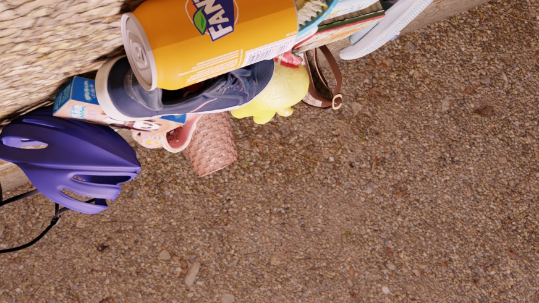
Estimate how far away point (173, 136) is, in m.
1.018
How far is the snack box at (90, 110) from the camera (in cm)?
73.7
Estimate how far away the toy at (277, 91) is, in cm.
92.9
